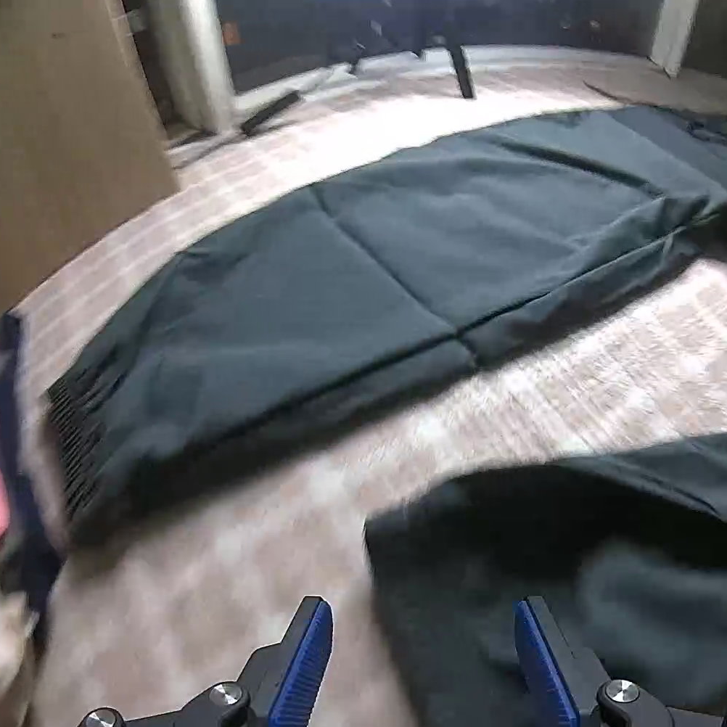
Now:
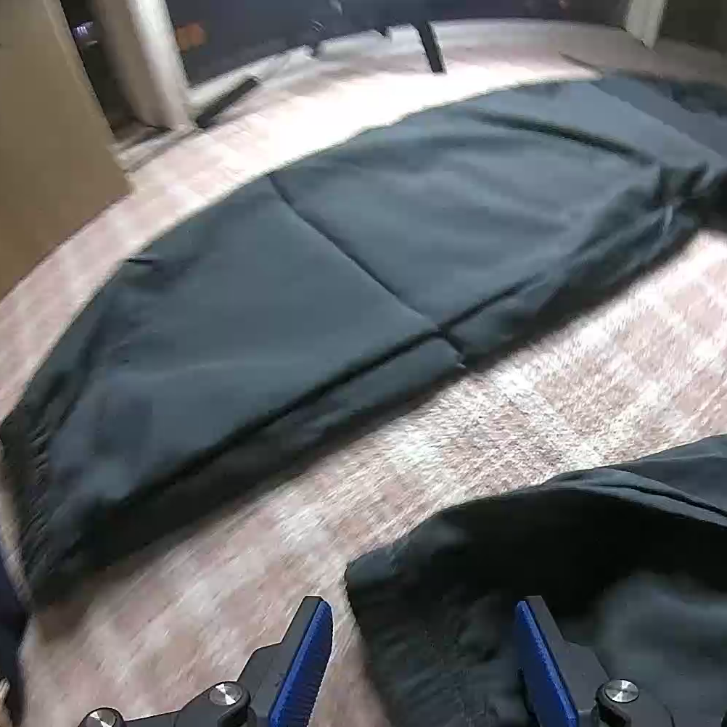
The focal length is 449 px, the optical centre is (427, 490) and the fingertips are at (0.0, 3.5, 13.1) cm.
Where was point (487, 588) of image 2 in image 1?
[486, 547]
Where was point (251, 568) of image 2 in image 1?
[281, 523]
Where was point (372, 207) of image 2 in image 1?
[402, 222]
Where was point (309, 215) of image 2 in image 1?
[345, 225]
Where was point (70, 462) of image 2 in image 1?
[122, 421]
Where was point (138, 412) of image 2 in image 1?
[190, 383]
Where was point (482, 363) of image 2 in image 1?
[491, 364]
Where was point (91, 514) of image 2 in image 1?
[139, 468]
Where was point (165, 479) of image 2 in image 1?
[210, 441]
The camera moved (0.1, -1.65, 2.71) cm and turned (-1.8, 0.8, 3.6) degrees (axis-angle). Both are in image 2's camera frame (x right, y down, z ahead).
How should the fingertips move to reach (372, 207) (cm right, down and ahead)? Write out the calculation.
In image 1: (402, 222)
Lens distortion: too large to triangulate
Depth ≈ 20.0 cm
Right of the camera ≈ -2.9 cm
Down from the camera ≈ -14.8 cm
Offset = (right, down, depth) - fingertips = (-2.9, -14.8, 20.0) - (0.0, 3.5, 13.1) = (-2.9, -18.3, 6.9) cm
Between the fingers? no
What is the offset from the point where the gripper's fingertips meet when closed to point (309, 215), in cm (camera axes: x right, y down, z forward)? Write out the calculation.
In image 1: (345, 225)
Lens distortion: too large to triangulate
Depth ≈ 19.9 cm
Right of the camera ≈ -6.3 cm
Down from the camera ≈ -14.6 cm
Offset = (right, down, depth) - fingertips = (-6.3, -14.6, 19.9) - (0.0, 3.5, 13.1) = (-6.3, -18.1, 6.8) cm
Between the fingers? no
